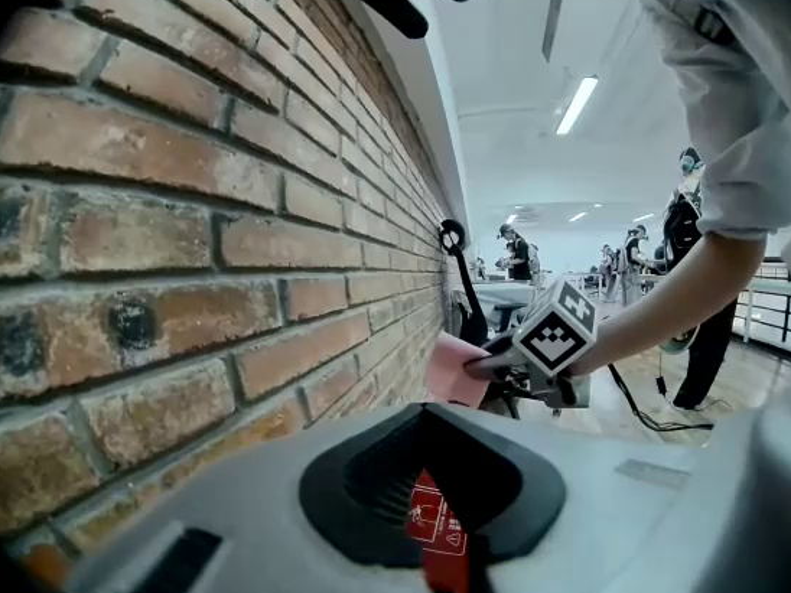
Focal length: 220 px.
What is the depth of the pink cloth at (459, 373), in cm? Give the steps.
Actual size ~ 9.9 cm
Edges: (429, 364), (487, 383)
Apparent size = sqrt((487 - 429)**2 + (383 - 364)**2) = 61 px
Distance = focal length * actual size / apparent size = 220 * 9.9 / 61 = 35.7 cm
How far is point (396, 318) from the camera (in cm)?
51.0
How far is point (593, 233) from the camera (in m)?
4.07
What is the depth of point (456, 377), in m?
0.34
